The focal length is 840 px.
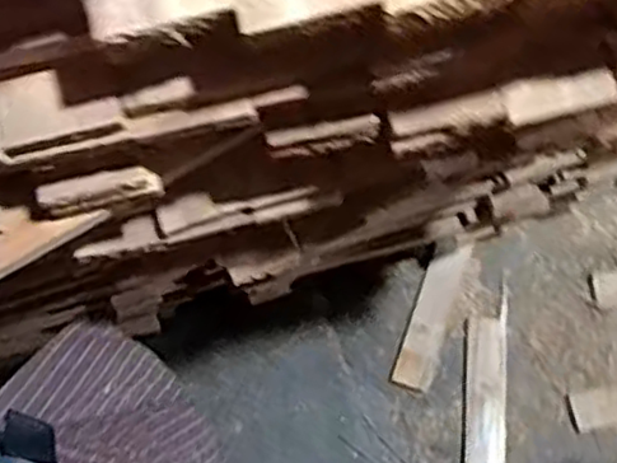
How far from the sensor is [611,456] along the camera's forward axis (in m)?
1.33

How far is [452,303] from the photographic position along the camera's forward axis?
1396mm

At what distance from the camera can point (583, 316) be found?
1.40 m

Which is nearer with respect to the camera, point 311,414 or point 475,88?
point 475,88

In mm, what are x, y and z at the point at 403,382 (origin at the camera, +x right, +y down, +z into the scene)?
(153, 242, 1350)

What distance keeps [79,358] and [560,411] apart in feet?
2.85

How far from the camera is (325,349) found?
1380mm

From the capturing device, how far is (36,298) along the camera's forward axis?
1.07m

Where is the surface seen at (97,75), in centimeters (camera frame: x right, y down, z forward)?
(-10.2, -7.5, 40.8)

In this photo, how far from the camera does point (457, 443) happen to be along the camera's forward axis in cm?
132.1

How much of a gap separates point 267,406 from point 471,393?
326mm

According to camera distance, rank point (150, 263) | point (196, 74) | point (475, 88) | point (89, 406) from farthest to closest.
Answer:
point (150, 263), point (89, 406), point (475, 88), point (196, 74)

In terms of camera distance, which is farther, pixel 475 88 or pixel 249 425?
pixel 249 425

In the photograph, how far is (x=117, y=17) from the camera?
13.90 inches

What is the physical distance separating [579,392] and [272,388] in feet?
1.62

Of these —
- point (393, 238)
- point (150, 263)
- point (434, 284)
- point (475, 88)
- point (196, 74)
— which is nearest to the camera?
point (196, 74)

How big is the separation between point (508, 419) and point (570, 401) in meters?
0.11

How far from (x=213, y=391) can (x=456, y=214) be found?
0.48 m

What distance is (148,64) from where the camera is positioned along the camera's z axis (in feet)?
1.32

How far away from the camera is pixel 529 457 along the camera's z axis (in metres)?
1.31

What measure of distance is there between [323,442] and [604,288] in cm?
53.7

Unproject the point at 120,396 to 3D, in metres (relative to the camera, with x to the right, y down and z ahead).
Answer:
(-0.168, 0.147, 0.752)
